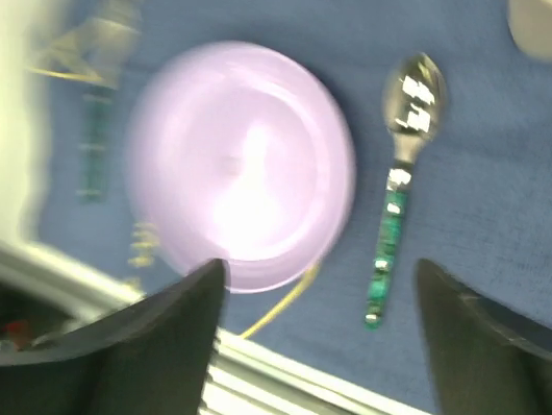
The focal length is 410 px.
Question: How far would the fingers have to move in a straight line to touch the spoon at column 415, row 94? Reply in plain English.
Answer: I estimate 21.1 cm.

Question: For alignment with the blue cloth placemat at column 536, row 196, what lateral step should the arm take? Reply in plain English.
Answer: It comes to 15.7 cm to the right.

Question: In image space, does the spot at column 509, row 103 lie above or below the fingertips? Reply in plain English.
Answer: The spot at column 509, row 103 appears above the fingertips in the picture.

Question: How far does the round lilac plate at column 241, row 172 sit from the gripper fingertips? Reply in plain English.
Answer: Around 25.1 cm to the round lilac plate at column 241, row 172.

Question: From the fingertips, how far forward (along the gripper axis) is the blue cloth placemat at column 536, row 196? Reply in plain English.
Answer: I'd say 12.0 cm.

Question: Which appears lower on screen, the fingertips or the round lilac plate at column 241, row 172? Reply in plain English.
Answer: The fingertips are lower in the camera image.

